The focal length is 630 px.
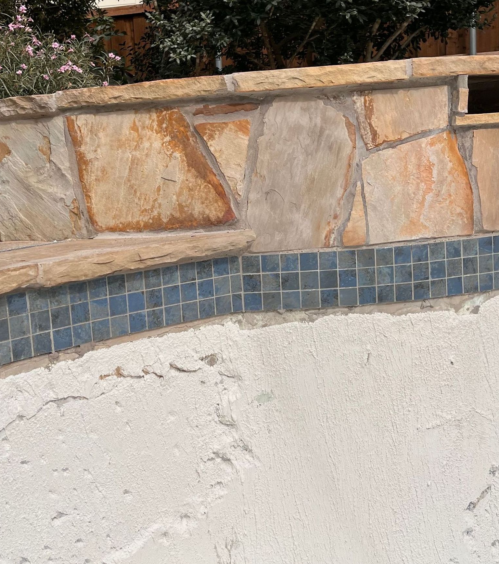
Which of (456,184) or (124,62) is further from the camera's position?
(124,62)

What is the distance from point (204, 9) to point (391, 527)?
122 inches

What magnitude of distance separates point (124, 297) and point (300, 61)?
11.5 feet

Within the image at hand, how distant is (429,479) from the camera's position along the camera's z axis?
2272 millimetres

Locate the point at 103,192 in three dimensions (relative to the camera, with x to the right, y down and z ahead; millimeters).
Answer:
(-493, -301, 2141)

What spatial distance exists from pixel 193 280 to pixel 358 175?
65 cm

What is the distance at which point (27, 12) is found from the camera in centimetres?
398

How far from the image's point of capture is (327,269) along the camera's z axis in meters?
2.17

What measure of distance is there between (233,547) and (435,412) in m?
0.85

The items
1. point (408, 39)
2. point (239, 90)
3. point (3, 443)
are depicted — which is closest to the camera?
point (3, 443)

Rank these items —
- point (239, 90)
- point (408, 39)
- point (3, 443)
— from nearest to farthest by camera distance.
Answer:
point (3, 443) → point (239, 90) → point (408, 39)

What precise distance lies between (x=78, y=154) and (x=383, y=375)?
1.30 metres

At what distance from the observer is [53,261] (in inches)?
66.9

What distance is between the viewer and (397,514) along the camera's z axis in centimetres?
226

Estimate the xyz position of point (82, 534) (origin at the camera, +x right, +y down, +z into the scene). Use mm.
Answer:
(-488, 736, 1852)

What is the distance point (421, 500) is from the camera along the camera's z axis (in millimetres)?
2276

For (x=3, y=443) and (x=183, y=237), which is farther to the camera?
(x=183, y=237)

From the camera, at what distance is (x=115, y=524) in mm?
1922

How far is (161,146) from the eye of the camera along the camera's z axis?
210cm

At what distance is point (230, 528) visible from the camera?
2.14m

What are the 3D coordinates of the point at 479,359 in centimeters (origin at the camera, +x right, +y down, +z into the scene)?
(83, 28, 229)

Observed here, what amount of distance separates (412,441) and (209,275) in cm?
94

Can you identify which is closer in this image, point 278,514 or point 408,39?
point 278,514
